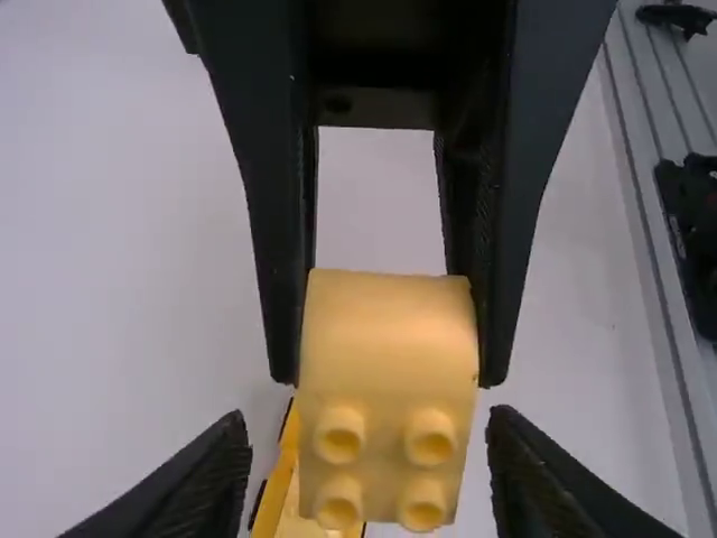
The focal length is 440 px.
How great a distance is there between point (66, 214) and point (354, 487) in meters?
0.34

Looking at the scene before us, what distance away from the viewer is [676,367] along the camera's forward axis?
359 millimetres

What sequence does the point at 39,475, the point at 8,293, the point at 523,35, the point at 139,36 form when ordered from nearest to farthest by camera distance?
the point at 523,35, the point at 39,475, the point at 8,293, the point at 139,36

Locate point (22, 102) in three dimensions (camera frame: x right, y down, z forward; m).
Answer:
(-0.293, -0.145, 0.368)

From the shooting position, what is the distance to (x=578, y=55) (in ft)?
0.23

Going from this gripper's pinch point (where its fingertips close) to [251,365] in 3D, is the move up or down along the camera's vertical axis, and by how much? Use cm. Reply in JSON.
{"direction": "down", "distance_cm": 2.8}

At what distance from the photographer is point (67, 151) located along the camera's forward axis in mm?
351

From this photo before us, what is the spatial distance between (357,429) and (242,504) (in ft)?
0.12

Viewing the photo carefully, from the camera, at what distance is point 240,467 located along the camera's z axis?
8.7 cm

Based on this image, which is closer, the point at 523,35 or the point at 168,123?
the point at 523,35

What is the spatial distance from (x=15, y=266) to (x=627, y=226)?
1.754 ft

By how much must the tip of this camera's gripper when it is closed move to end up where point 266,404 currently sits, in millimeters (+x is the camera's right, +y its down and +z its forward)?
(-66, 50, 187)

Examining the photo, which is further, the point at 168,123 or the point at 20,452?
the point at 168,123

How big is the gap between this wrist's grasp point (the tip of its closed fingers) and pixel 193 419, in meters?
0.21

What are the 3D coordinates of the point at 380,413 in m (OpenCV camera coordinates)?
(0.002, 0.024, 0.076)

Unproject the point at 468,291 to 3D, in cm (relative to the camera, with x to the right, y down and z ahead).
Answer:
(1.9, 0.4, 8.4)

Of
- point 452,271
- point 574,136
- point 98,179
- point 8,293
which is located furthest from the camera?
point 574,136

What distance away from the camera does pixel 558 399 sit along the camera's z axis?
0.33 meters

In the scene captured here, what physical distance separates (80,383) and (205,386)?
7.3cm

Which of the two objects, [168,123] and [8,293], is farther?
[168,123]

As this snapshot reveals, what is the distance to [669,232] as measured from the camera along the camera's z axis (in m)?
0.41

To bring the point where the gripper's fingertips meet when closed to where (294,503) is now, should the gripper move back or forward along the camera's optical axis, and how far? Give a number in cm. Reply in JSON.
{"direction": "forward", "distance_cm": 12.8}

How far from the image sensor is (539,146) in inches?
2.78

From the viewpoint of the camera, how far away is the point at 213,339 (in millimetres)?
297

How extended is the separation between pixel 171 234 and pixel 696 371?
0.43 meters

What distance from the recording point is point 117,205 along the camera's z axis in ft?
1.10

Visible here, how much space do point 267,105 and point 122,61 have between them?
0.45 m
